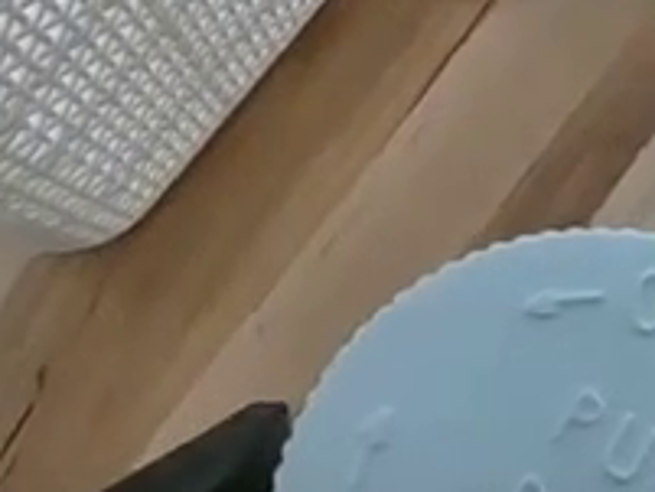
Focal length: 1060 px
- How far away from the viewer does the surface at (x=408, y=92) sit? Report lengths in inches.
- 8.8 in.
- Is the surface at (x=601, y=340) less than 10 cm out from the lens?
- Yes.
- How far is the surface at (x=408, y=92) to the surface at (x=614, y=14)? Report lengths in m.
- 0.047 m.
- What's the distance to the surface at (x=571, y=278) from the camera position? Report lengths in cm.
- 8.1 cm.
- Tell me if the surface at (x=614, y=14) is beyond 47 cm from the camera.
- No.
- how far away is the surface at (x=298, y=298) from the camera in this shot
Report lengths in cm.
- 21.7 cm.
